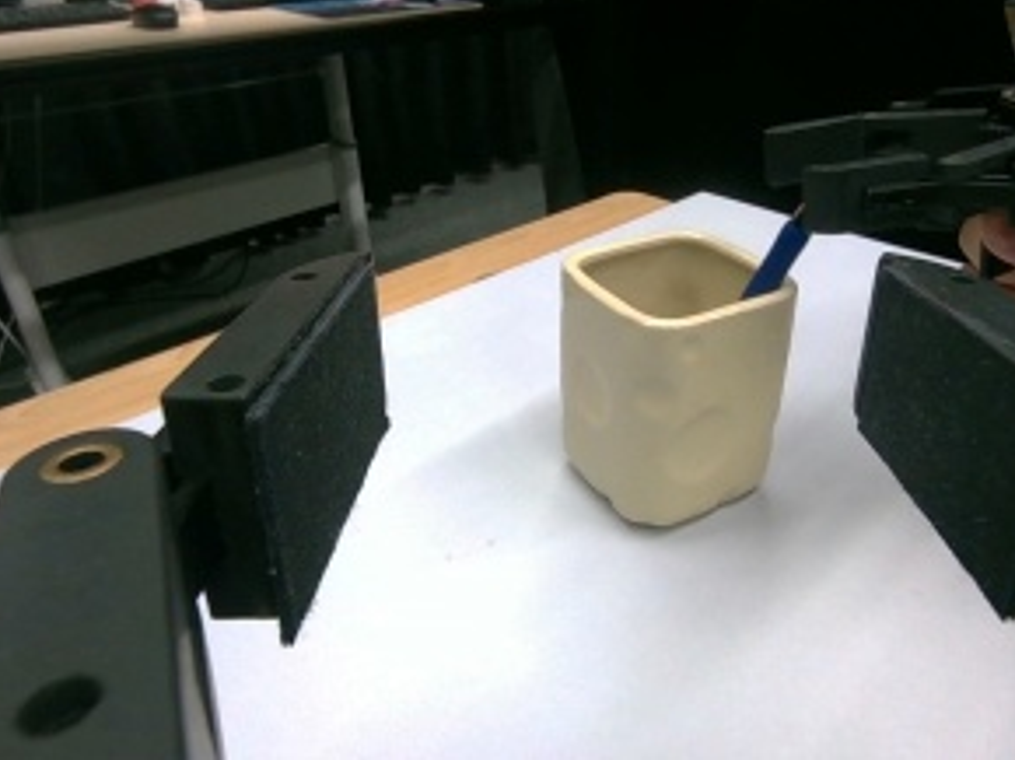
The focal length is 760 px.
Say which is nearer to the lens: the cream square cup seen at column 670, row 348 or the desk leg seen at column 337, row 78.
cream square cup
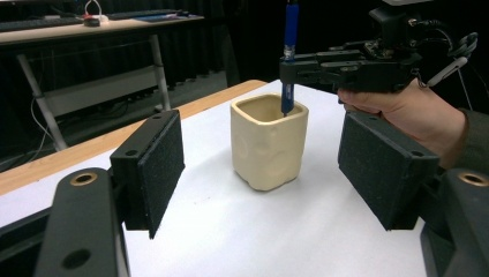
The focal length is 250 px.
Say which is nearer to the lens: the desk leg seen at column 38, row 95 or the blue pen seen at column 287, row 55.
blue pen
